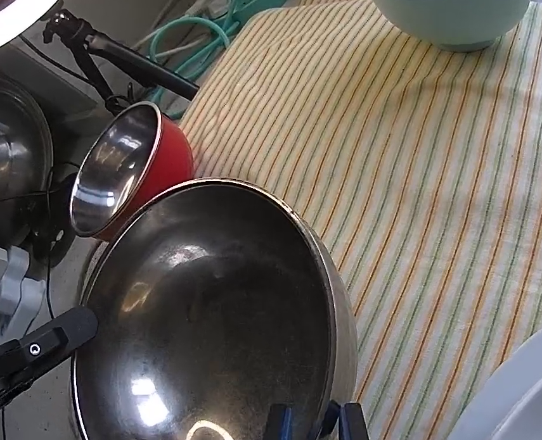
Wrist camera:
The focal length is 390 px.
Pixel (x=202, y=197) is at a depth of 181 mm.
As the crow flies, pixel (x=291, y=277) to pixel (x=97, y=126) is 470 mm.
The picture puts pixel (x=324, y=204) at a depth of 222 mm.
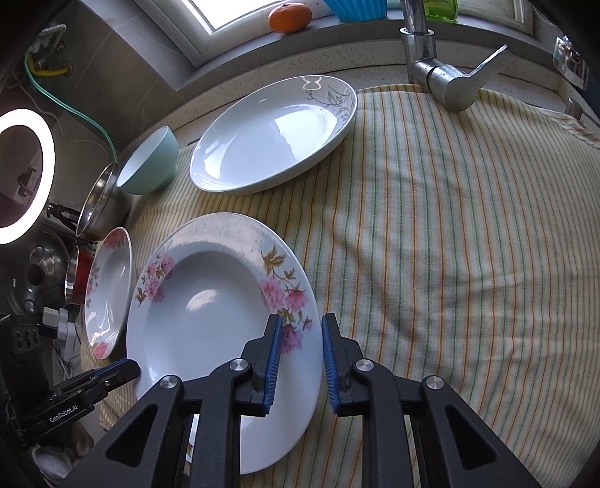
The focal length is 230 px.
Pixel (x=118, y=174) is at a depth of 261 mm.
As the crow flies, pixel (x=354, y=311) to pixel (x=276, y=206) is 101 mm.
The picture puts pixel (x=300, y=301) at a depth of 124 mm.
